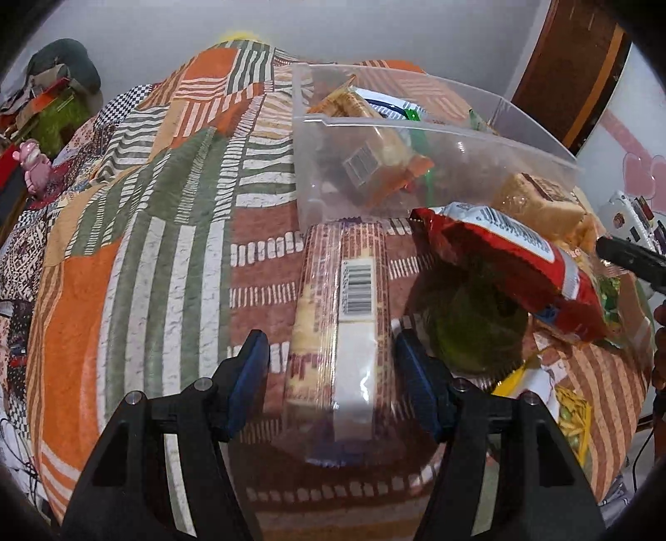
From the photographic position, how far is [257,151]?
0.721 feet

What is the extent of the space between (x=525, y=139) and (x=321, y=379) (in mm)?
304

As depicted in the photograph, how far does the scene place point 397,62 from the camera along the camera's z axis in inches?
21.38

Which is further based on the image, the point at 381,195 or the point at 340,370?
the point at 381,195

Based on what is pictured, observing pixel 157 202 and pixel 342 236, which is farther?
pixel 157 202

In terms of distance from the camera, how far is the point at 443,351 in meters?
0.113

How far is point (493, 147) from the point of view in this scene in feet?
0.388

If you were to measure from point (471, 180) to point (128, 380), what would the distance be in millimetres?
238

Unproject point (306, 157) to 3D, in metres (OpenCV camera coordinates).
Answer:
(-0.013, -0.054, 0.116)

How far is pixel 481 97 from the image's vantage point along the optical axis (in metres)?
0.213

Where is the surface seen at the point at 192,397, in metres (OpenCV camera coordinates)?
(-0.045, 0.041, 0.064)

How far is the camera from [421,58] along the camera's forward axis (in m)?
1.191

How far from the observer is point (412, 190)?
0.148 meters

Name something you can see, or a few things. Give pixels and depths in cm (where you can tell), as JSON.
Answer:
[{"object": "pink toy", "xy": [35, 170]}, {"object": "clear plastic bin", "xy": [416, 129]}, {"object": "long biscuit pack", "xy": [345, 321], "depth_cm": 10.6}, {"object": "red snack bag", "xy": [512, 258], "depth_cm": 5.9}]

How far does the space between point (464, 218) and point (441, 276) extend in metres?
0.077

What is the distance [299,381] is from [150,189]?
17.3 centimetres

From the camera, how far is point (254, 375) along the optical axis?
0.091 m

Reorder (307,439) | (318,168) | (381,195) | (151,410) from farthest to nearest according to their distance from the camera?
(381,195) > (318,168) > (307,439) > (151,410)
